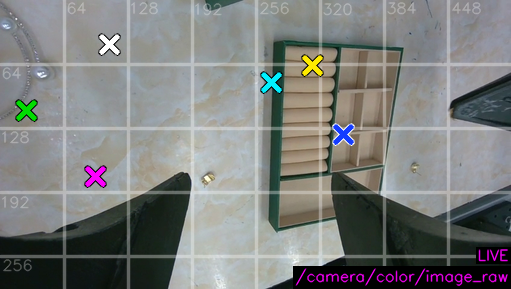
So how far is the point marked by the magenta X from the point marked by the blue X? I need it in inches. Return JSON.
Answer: {"value_in": 10.8}
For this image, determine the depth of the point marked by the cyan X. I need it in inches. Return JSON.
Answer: {"value_in": 11.2}
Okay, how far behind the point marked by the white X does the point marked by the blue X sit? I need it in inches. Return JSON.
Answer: {"value_in": 3.5}
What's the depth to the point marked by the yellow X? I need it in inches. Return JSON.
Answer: {"value_in": 10.8}
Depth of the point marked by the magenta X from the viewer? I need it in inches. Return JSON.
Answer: {"value_in": 9.9}
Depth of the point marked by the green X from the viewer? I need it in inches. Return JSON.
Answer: {"value_in": 8.7}
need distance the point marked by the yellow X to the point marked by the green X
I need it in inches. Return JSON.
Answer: {"value_in": 10.5}
